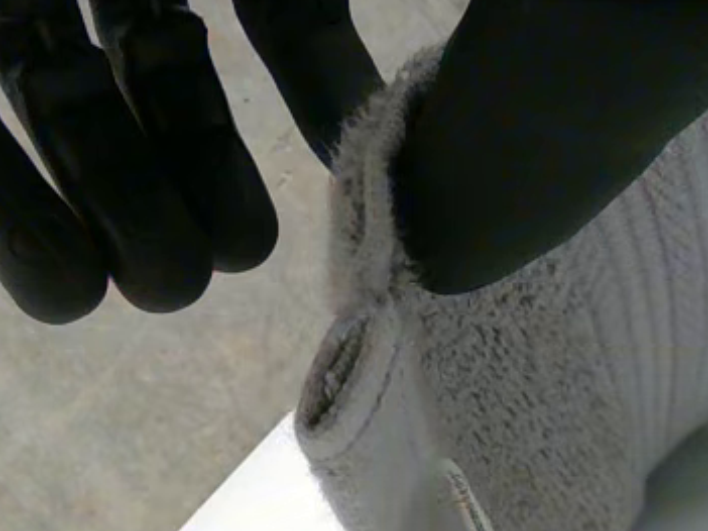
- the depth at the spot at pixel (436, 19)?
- 24.3 inches.
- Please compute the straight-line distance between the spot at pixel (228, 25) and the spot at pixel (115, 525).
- 14.6 inches.
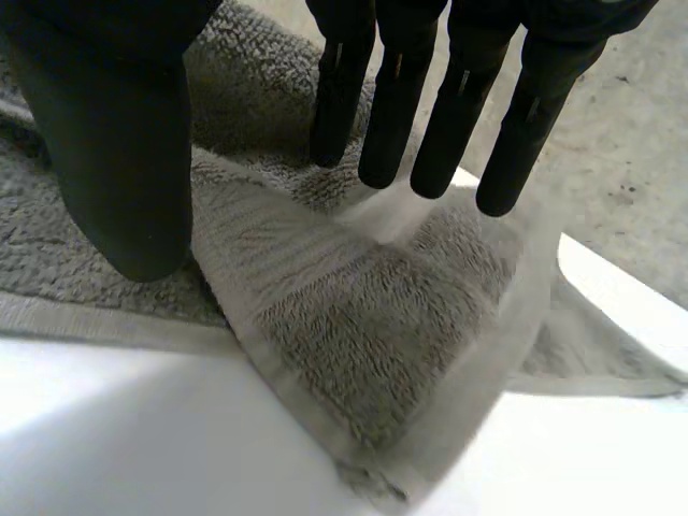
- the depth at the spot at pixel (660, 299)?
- 16.9 inches.
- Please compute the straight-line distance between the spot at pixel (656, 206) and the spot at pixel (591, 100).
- 5.3 inches.
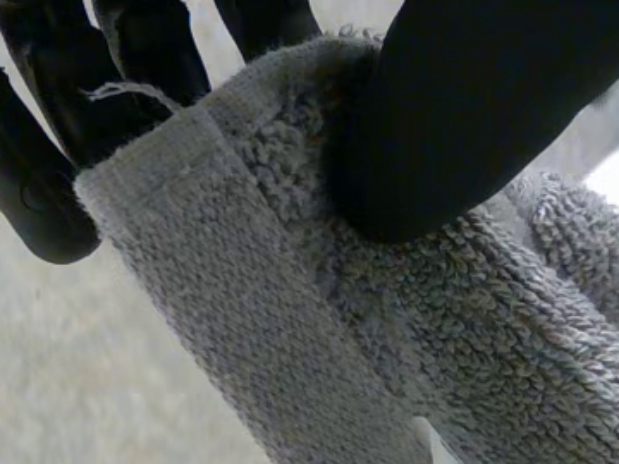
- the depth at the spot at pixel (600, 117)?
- 40.0 inches.
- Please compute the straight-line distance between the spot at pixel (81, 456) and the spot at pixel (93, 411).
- 1.8 inches.
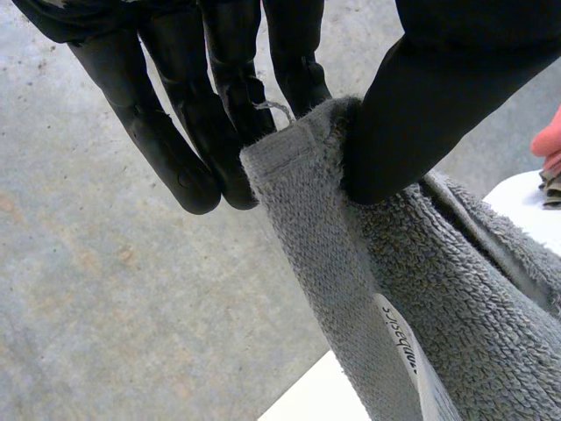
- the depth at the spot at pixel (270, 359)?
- 27.3 inches.
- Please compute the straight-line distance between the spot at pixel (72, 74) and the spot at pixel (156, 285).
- 16.4 inches.
